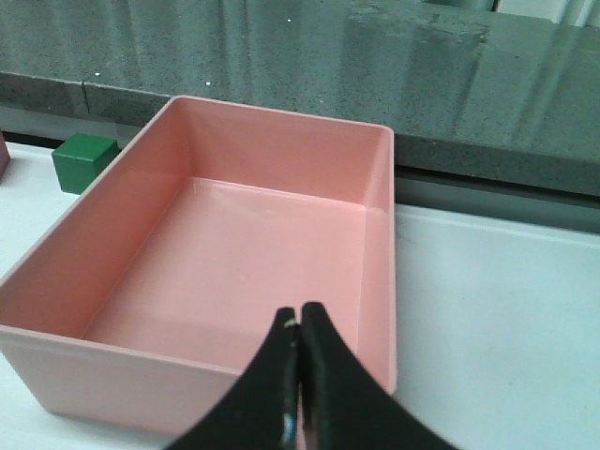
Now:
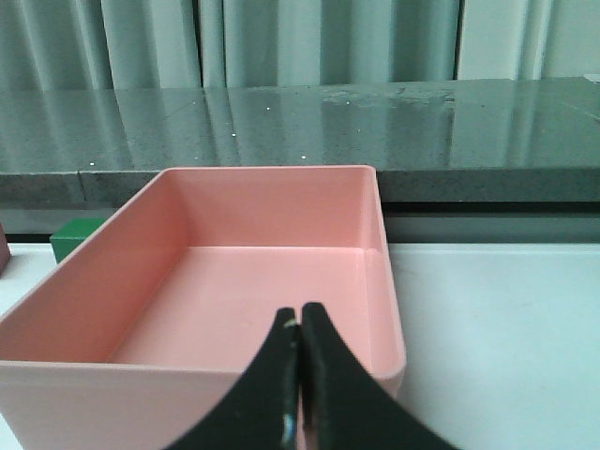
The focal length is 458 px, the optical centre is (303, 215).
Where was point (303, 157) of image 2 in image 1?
[320, 100]
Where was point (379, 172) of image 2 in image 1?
[397, 134]
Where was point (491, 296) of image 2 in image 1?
[482, 280]
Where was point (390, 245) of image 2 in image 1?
[394, 205]
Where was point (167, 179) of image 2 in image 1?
[176, 108]
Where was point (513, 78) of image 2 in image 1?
[555, 20]
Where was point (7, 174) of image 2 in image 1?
[7, 73]
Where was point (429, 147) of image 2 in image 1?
[453, 109]
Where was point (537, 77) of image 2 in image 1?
[582, 23]
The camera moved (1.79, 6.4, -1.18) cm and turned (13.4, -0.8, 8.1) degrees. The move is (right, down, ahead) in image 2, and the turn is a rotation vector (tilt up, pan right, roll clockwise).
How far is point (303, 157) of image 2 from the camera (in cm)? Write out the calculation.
Same point in image 1: (320, 100)
Lens distortion: small
Without the rotation = (320, 100) rotated by (-13.4, 0.8, -8.1) degrees = (317, 207)
Parallax in y = 207 - 157 = 50 px
Pixels from centre = 207 - 215 = -8 px
Depth = (focal length × move down - pixels from centre × move ahead) / parallax = (458 × 6.4 - (-8) × (-1.18)) / 50 = (2931.2 - 9.44) / 50 = 2921.76 / 50 = 58.4 cm
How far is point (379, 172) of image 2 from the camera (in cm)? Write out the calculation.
Same point in image 1: (397, 134)
Lens distortion: small
Without the rotation = (397, 134) rotated by (-13.4, 0.8, -8.1) degrees = (397, 229)
Parallax in y = 229 - 172 = 57 px
Pixels from centre = 229 - 215 = 14 px
Depth = (focal length × move down - pixels from centre × move ahead) / parallax = (458 × 6.4 - 14 × (-1.18)) / 57 = (2931.2 - (-16.52)) / 57 = 2947.72 / 57 = 51.7 cm
